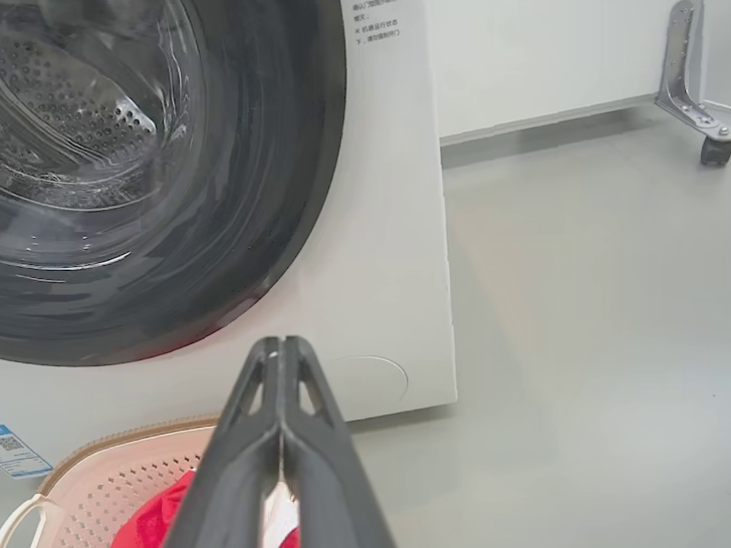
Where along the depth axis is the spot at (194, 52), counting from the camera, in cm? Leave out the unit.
36.4
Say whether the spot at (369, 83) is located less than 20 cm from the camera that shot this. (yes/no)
No
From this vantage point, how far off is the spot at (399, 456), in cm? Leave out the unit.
57.9
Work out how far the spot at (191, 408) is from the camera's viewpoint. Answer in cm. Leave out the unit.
52.7
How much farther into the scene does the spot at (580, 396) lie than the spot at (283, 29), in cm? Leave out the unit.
27.2
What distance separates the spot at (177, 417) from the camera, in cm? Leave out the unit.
53.0
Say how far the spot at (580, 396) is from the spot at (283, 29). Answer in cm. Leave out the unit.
51.6
